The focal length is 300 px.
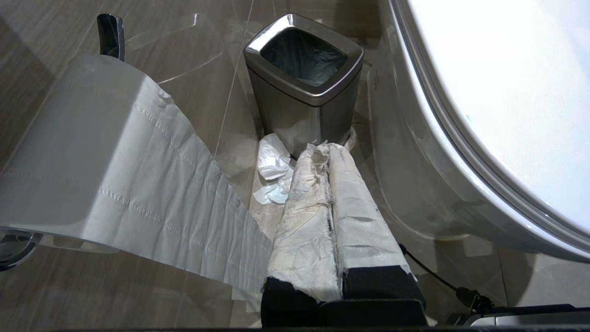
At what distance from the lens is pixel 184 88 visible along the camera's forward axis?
418 millimetres

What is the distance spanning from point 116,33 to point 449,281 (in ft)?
2.532

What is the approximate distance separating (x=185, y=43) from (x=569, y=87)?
0.486 m

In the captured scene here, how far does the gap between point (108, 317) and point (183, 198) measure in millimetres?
166

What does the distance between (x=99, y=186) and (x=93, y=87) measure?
0.183 ft

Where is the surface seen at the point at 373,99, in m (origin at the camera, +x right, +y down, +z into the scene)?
(0.221, -0.200, 0.868)

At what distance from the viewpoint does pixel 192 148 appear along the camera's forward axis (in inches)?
9.33

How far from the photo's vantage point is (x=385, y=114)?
750mm

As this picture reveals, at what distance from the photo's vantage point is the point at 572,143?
0.323 meters

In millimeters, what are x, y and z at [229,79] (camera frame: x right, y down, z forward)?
(-135, -179, 595)

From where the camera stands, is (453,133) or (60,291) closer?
(60,291)

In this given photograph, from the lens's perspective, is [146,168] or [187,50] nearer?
[146,168]

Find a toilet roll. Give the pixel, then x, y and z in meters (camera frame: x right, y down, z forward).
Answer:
(82, 151), at (-0.109, -0.008, 0.150)

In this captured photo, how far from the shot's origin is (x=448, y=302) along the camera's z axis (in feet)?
2.207

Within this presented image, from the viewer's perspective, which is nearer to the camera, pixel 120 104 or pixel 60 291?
pixel 120 104

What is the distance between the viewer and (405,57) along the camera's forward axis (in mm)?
438

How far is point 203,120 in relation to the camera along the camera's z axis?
487 mm

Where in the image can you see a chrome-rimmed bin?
(304, 78)

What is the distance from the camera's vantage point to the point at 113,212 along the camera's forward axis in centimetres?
15.3
